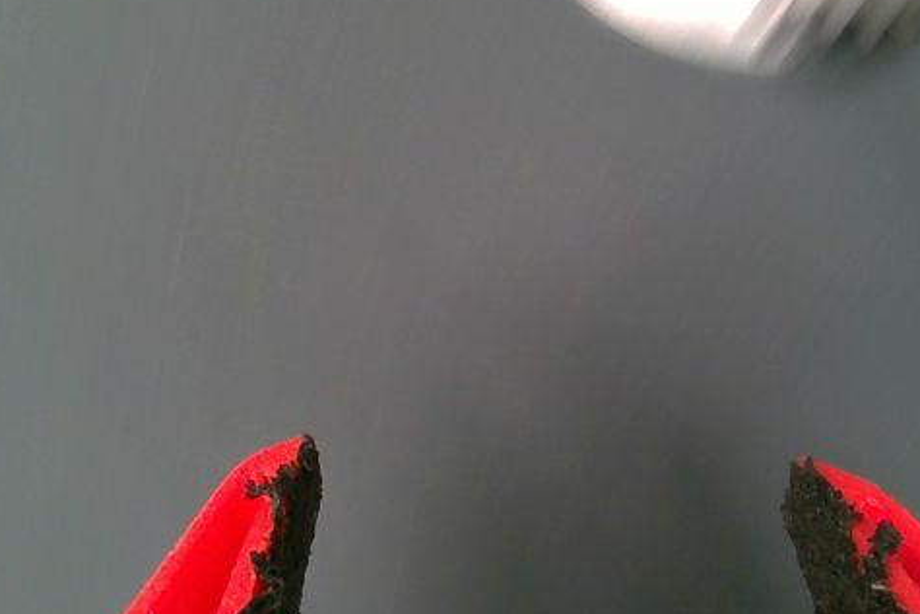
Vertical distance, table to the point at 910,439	0.000 metres
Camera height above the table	0.179 metres
